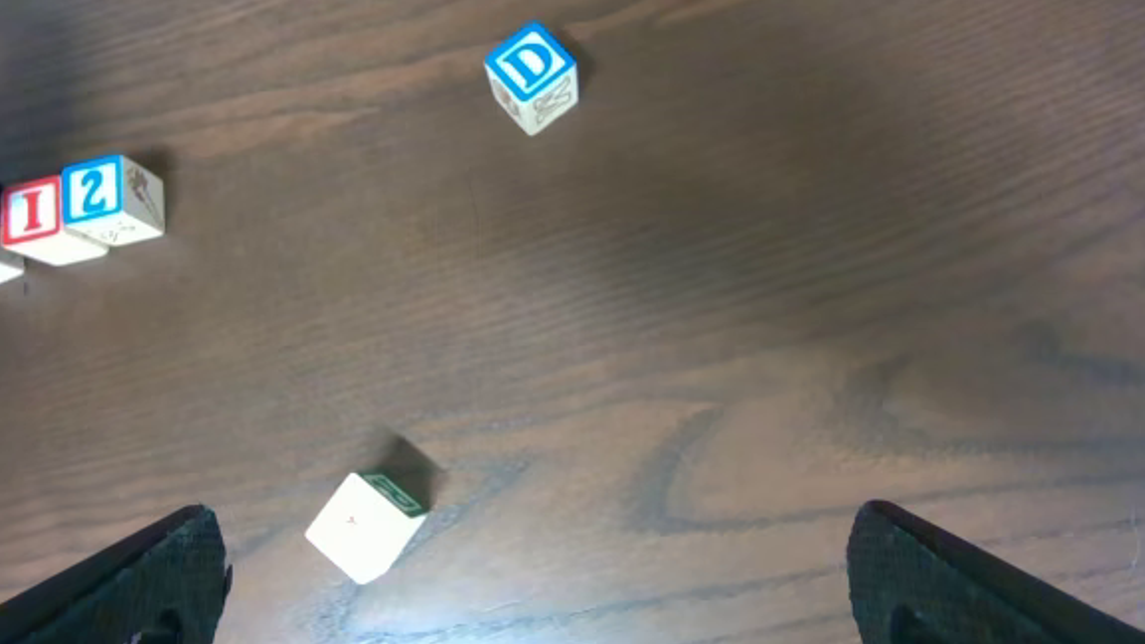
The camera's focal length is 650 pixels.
From the camera's view, relative to the block near (529, 66), the blue-faced cube near (116, 205) is on the left.
Looking at the image, the block near (529, 66) is positioned relative to the blue-faced cube near (116, 205) in this vertical direction: up.
